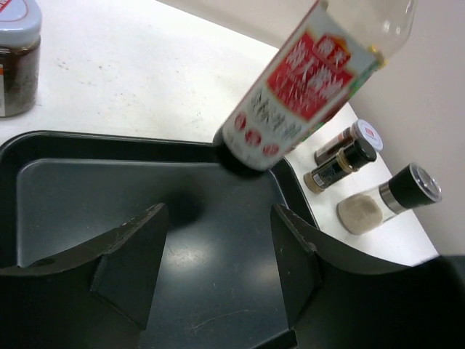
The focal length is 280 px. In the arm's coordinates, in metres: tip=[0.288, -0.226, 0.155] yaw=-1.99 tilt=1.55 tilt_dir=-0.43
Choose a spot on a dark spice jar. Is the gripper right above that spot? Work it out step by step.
Dark spice jar: at (19, 14)
Going straight down, the gripper lands at: (134, 283)
Error right in the picture ≈ -0.145 m
Error up in the picture ≈ 0.138 m
Picture right, in the arm's axes = (cos(yaw), sin(yaw)) = (cos(-1.99), sin(-1.99)) = (-0.407, -0.913)
Picture up, in the arm's axes = (-sin(yaw), cos(yaw)) = (0.913, -0.407)
Move = error right * picture right + error up * picture up = -0.145 * (-0.407, -0.913) + 0.138 * (0.913, -0.407) = (0.185, 0.076) m
New position = tip + move = (0.288, -0.226) + (0.185, 0.076) = (0.473, -0.150) m
Length of the move = sqrt(0.185^2 + 0.076^2) = 0.200 m
Lined up (within 0.02 m)? 0.200 >= 0.02, so no
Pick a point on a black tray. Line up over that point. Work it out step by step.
Black tray: at (71, 187)
Going straight down, the gripper lands at: (134, 283)
Error right in the picture ≈ -0.074 m
Error up in the picture ≈ 0.072 m
Picture right, in the arm's axes = (cos(yaw), sin(yaw)) = (cos(-1.99), sin(-1.99)) = (-0.407, -0.913)
Picture up, in the arm's axes = (-sin(yaw), cos(yaw)) = (0.913, -0.407)
Move = error right * picture right + error up * picture up = -0.074 * (-0.407, -0.913) + 0.072 * (0.913, -0.407) = (0.096, 0.038) m
New position = tip + move = (0.288, -0.226) + (0.096, 0.038) = (0.384, -0.188) m
Length of the move = sqrt(0.096^2 + 0.038^2) = 0.103 m
Lined up to begin with (within 0.02 m)? 0.103 >= 0.02, so no
